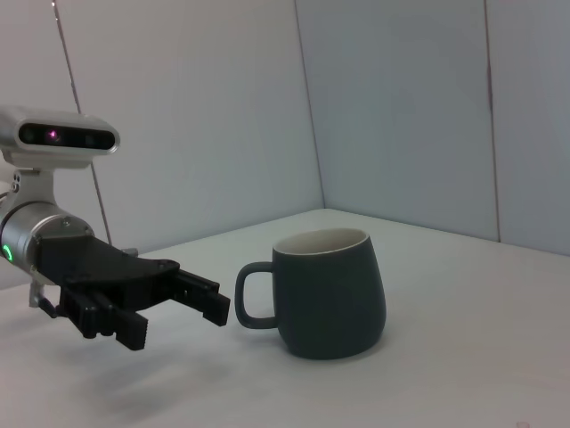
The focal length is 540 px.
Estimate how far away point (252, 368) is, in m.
0.437
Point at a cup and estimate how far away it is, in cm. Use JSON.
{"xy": [329, 303], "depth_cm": 42.6}
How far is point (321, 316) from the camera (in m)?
0.428
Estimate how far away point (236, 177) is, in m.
0.948
